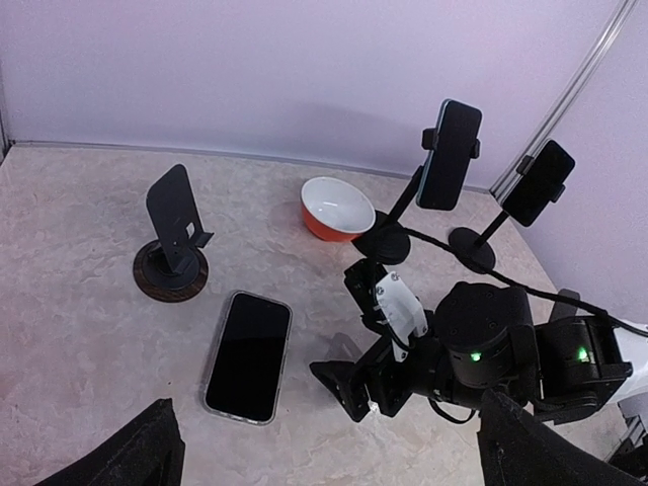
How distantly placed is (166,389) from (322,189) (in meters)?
0.367

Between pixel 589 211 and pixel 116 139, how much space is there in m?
1.032

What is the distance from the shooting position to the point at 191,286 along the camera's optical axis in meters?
0.398

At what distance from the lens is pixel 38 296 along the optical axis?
1.020 ft

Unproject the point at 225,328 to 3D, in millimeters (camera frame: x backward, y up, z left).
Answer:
(-379, -94, 110)

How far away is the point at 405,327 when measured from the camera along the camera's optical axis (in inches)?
12.07

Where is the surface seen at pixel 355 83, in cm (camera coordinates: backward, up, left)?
(-59.0, 28.3, -5.4)

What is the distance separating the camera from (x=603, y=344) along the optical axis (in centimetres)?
19.9

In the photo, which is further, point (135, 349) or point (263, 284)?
point (263, 284)

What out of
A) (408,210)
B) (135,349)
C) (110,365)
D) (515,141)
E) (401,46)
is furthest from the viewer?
(515,141)

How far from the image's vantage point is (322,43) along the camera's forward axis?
0.511m

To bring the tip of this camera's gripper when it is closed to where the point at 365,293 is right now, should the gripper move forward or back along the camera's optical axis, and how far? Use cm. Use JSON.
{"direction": "forward", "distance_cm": 21.6}

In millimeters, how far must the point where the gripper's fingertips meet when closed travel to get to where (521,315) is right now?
178

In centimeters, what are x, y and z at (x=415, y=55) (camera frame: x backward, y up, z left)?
(-57.1, 33.9, -16.3)

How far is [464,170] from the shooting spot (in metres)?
0.450

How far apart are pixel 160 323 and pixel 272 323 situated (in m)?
0.130

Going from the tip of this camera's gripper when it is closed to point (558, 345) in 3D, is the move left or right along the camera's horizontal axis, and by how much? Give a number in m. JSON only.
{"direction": "right", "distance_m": 0.168}

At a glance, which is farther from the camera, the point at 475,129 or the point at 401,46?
the point at 401,46

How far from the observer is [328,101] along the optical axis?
60.6cm

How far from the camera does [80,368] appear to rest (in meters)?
0.287

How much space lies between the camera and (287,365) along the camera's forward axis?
38.5 cm

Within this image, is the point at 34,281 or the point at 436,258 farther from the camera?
the point at 436,258

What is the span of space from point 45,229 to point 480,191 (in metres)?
0.986

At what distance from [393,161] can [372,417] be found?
21.78 inches

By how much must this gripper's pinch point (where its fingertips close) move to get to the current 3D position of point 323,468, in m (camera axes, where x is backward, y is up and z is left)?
(-0.222, -0.179, 0.003)

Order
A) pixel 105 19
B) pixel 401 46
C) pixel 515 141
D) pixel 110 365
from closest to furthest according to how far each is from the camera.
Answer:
pixel 110 365
pixel 105 19
pixel 401 46
pixel 515 141

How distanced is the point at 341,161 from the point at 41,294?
1.938 feet
